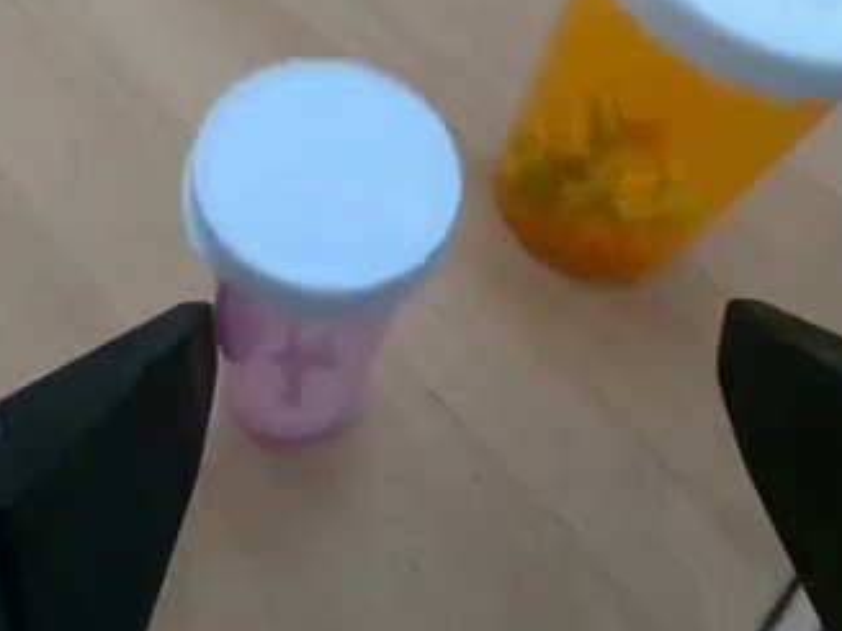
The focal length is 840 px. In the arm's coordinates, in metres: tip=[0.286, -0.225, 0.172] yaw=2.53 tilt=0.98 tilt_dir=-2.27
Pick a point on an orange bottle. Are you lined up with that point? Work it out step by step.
Orange bottle: at (711, 52)
Where the gripper would land if lowered straight down: (440, 411)
Offset right in the image ≈ 0.022 m
Offset up in the image ≈ 0.021 m
Image right, in the arm's axes = (cos(yaw), sin(yaw)) = (cos(2.53), sin(2.53)) = (-0.819, 0.574)
Image up, in the arm's axes = (-sin(yaw), cos(yaw)) = (-0.574, -0.819)
Move = offset right * image right + offset up * image up = 0.022 * (-0.819, 0.574) + 0.021 * (-0.574, -0.819) = (-0.030, -0.005) m
New position = tip + move = (0.286, -0.225) + (-0.030, -0.005) = (0.256, -0.230) m
Distance to move = sqrt((-0.030)^2 + (-0.005)^2) = 0.030 m
Lined up (within 0.02 m)? 0.030 >= 0.02, so no
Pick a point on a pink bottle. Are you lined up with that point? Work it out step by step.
Pink bottle: at (315, 243)
Where the gripper would land if lowered straight down: (440, 411)
Offset right in the image ≈ -0.023 m
Offset up in the image ≈ -0.007 m (as if seen from straight overhead; perspective puts the point's pixel above the landing spot)
Image right, in the arm's axes = (cos(yaw), sin(yaw)) = (cos(2.53), sin(2.53)) = (-0.819, 0.574)
Image up, in the arm's axes = (-sin(yaw), cos(yaw)) = (-0.574, -0.819)
Move = offset right * image right + offset up * image up = -0.023 * (-0.819, 0.574) + (-0.007) * (-0.574, -0.819) = (0.023, -0.007) m
New position = tip + move = (0.286, -0.225) + (0.023, -0.007) = (0.309, -0.232) m
Distance to move = sqrt(0.023^2 + (-0.007)^2) = 0.024 m
Lined up (within 0.02 m)? 0.024 >= 0.02, so no
